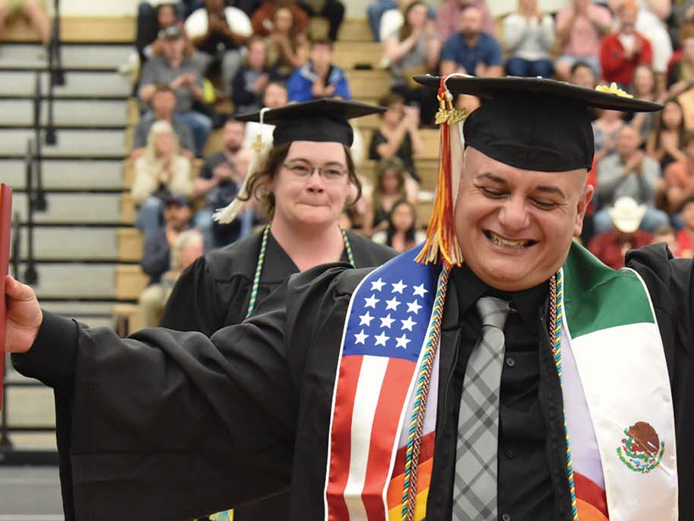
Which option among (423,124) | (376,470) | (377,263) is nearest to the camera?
(376,470)

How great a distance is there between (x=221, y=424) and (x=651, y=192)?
1093 cm

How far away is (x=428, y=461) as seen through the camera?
3700 mm

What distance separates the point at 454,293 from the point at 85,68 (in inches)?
581

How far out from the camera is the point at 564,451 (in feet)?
12.0

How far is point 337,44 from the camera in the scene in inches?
707

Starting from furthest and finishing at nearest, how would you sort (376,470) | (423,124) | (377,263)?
1. (423,124)
2. (377,263)
3. (376,470)

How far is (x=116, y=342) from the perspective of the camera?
3756 mm

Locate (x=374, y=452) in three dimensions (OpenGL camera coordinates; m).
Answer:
(0.05, -0.38, -3.67)

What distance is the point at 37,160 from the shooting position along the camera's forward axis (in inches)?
659

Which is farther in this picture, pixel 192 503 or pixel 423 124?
pixel 423 124

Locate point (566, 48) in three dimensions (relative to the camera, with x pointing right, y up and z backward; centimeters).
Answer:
(200, 194, -1693)

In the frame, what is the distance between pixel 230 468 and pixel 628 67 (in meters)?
13.0

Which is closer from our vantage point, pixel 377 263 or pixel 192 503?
pixel 192 503

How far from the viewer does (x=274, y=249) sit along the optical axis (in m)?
5.86

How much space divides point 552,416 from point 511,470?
0.46 feet

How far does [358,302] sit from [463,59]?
1290 cm

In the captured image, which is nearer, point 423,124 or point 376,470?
point 376,470

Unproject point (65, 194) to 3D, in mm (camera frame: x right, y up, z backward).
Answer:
(-2477, 582, -16635)

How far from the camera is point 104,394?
147 inches

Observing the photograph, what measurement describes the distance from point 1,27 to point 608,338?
1515cm

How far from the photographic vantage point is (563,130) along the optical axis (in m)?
3.80

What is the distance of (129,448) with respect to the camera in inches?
151
